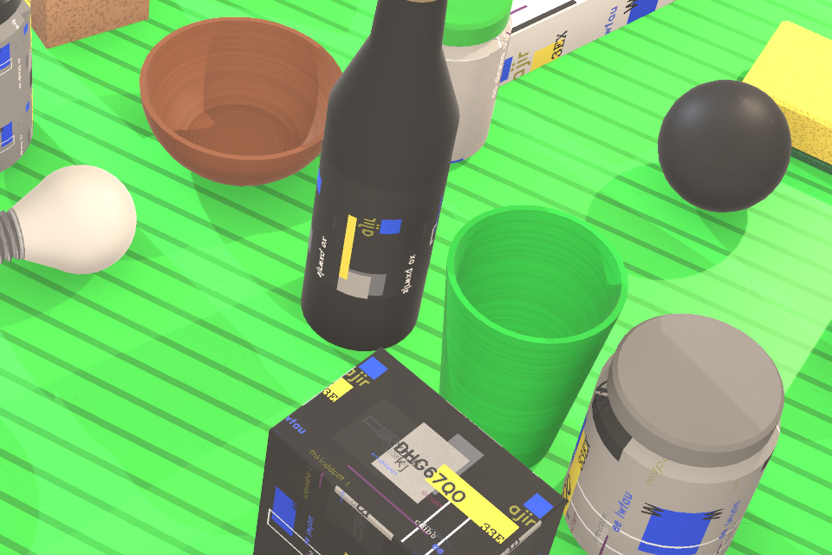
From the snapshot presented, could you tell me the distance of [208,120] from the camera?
3.403 feet

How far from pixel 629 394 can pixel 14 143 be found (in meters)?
0.360

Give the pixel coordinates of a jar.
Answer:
(673, 440)

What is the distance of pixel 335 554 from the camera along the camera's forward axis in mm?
726

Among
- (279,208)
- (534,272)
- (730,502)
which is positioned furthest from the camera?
(279,208)

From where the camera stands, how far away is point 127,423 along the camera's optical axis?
35.57 inches

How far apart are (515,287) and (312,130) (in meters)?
0.181

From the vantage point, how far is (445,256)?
3.284 feet

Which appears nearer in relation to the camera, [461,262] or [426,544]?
[426,544]

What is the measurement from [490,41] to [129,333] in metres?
0.237

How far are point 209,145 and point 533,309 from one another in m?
0.219

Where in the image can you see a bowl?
[238,98]

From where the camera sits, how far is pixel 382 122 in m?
0.842

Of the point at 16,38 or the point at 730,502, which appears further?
the point at 16,38

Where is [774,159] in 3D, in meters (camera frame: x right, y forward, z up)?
(0.188, 1.006, 0.062)

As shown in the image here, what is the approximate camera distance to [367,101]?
0.840 meters

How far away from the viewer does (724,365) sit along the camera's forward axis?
83.7 cm

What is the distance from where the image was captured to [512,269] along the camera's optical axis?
2.941 feet

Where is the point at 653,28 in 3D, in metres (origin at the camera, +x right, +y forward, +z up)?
(0.142, 1.145, 0.149)
